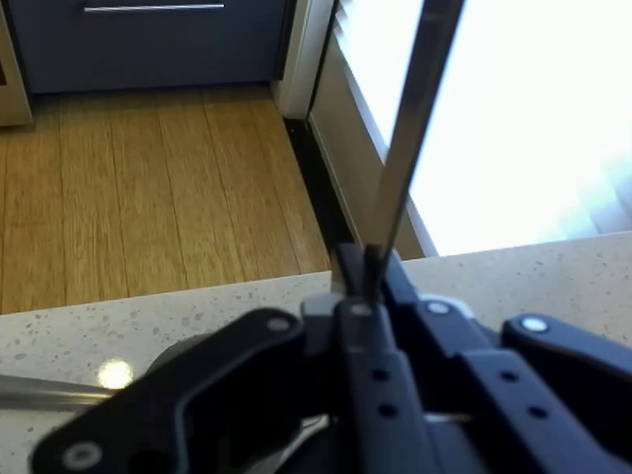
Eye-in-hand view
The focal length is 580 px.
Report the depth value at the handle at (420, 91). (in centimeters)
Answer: 12.5 centimetres
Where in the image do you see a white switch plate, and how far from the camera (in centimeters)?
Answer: white switch plate not found
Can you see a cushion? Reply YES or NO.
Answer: NO
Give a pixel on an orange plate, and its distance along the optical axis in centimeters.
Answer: not in view
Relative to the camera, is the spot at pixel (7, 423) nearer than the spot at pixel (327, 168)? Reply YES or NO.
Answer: YES
